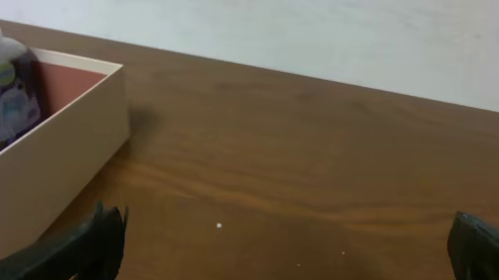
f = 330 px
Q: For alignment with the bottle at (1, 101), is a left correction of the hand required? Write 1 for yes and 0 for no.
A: 1
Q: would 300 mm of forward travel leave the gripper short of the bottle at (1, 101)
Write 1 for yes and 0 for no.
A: 0
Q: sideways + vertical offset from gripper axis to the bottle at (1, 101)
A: left 269 mm, then down 44 mm
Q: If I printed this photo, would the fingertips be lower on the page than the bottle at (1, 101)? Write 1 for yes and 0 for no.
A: 1
